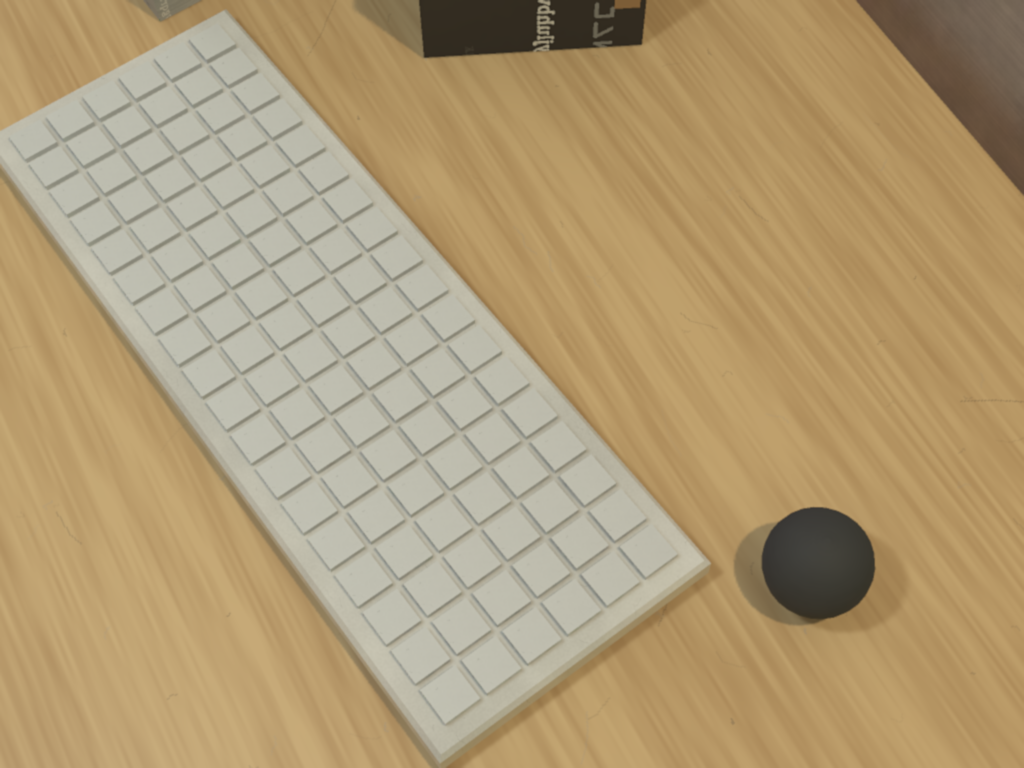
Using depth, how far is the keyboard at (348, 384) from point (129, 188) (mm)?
Roughly 143 mm
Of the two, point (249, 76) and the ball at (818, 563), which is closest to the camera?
The ball at (818, 563)
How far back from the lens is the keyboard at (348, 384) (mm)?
Roughly 628 mm
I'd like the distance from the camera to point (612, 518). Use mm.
Roughly 598 mm
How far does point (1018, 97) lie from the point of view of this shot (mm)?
Roughly 1187 mm
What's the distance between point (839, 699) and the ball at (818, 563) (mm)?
Roughly 58 mm
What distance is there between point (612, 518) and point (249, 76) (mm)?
Roughly 277 mm
